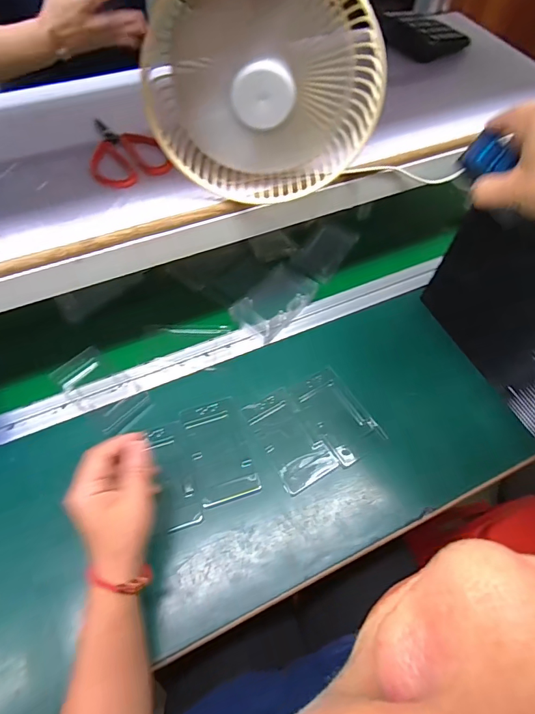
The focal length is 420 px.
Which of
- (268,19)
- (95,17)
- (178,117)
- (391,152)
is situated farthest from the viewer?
(391,152)

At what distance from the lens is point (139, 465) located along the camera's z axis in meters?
0.390

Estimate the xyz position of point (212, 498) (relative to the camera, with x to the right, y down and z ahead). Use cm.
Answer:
(-6.5, 16.8, 49.5)

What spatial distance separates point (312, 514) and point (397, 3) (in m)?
0.866

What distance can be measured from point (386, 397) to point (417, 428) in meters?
0.056

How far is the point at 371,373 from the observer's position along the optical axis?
1.930ft

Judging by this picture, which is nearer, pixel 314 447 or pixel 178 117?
pixel 178 117

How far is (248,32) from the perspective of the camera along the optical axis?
34.2cm

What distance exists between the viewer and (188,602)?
0.441m

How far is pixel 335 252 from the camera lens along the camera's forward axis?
0.697 m

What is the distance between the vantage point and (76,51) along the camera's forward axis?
68.9cm

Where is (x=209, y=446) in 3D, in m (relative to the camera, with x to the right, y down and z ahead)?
(-0.072, 0.113, 0.524)

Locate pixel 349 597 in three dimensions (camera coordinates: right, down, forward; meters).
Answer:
(0.131, 0.385, 0.670)

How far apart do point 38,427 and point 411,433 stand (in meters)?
0.489

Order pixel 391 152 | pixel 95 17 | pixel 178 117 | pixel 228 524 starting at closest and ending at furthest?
1. pixel 178 117
2. pixel 228 524
3. pixel 95 17
4. pixel 391 152

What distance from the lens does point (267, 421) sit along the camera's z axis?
0.545 m

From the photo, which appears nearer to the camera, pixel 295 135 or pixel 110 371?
pixel 295 135

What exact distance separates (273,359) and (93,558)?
1.096 ft

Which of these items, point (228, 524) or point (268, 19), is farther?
point (228, 524)

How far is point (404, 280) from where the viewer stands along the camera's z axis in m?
0.631

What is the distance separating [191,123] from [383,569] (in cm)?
68.2

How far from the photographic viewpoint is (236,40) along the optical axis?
34.6 cm

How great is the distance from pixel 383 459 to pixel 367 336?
18.7cm
